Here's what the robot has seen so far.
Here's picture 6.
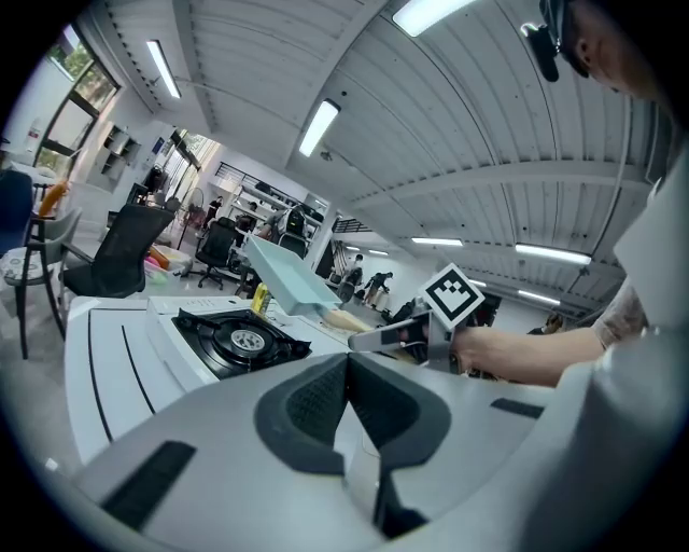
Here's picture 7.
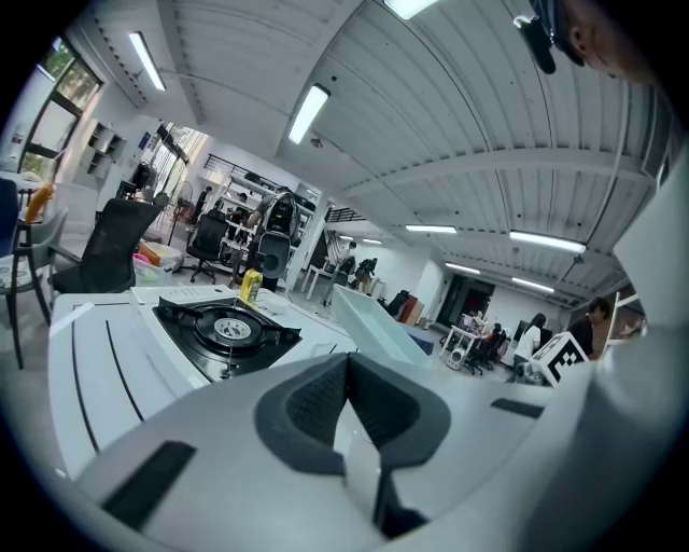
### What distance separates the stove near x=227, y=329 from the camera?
Around 0.25 meters.

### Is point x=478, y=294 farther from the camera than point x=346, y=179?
Yes.

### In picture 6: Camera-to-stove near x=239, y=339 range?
Around 0.27 meters.

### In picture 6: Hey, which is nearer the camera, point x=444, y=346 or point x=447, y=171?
Point x=444, y=346.

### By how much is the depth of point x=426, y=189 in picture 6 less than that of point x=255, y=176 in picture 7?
0.59 meters.

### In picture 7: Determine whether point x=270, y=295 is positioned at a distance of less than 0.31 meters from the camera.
No.

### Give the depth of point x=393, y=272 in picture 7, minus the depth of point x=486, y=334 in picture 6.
4.82 meters.

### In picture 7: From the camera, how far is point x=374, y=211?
Around 4.40 meters.

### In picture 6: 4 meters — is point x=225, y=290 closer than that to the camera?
Yes.

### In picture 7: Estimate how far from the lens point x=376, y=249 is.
Around 5.42 meters.

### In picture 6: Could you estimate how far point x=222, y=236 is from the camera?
Around 2.31 meters.

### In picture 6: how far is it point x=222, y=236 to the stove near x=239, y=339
Around 2.86 meters.

